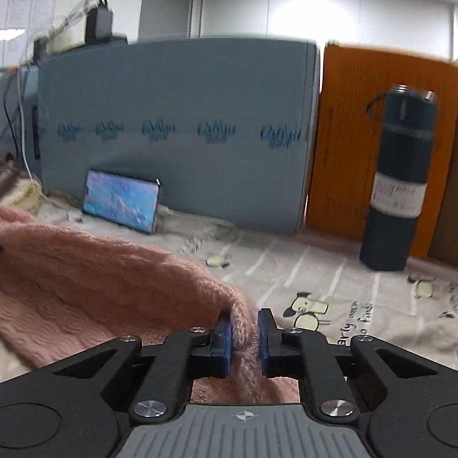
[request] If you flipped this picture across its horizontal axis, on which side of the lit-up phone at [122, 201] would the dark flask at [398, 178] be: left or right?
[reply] right
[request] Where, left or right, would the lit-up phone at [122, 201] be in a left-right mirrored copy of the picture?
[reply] right
